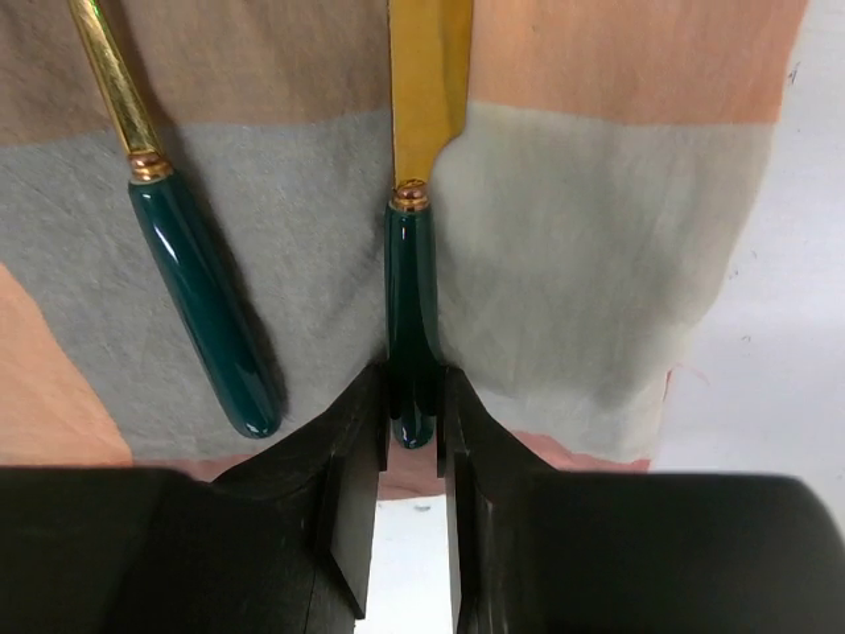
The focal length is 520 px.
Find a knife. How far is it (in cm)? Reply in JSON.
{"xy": [174, 230], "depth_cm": 11.0}
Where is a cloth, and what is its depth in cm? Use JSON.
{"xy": [594, 190], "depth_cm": 10.1}
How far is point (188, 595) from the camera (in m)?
0.042
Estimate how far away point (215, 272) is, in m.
0.120
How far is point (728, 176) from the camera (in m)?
0.097
